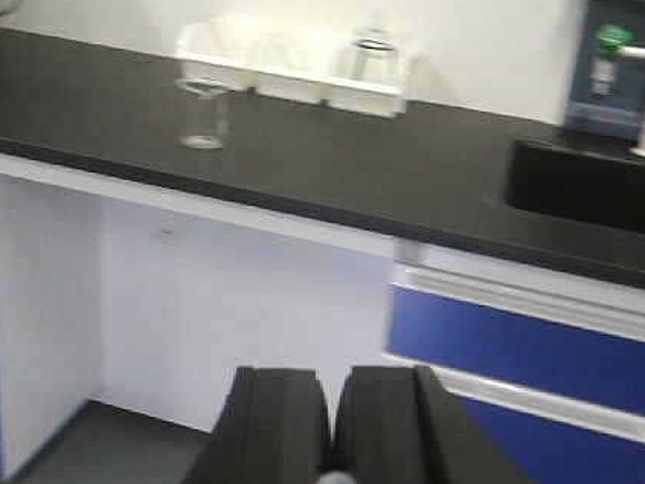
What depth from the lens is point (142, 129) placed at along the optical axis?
122.0cm

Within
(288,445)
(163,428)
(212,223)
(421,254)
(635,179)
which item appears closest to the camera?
(288,445)

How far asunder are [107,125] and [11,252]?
0.903 ft

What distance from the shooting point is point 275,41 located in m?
1.57

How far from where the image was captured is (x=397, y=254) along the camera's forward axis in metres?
1.00

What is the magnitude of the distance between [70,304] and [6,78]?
0.45 meters

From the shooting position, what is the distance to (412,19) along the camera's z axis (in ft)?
5.17

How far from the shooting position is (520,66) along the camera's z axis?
1552 mm

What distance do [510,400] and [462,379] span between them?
0.226ft

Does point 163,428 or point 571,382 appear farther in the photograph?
point 163,428

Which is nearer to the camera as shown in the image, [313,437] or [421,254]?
[313,437]

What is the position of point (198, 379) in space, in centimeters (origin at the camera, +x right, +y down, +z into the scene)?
(-25.9, 28.8, 158.8)

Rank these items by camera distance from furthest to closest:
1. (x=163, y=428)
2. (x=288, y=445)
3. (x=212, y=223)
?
(x=163, y=428) > (x=212, y=223) > (x=288, y=445)

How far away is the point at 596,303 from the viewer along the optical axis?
951 mm

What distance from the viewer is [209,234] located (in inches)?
57.53

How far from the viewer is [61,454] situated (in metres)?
1.55

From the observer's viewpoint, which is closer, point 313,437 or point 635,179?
point 313,437

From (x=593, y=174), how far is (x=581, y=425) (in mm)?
532

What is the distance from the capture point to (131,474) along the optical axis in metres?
1.52

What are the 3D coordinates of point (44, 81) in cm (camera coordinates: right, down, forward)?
(-52.8, -30.6, 143.7)

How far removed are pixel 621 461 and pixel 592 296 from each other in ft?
0.79

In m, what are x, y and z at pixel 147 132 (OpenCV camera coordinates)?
(-0.283, -0.178, 1.214)

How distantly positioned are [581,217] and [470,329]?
19.39 inches
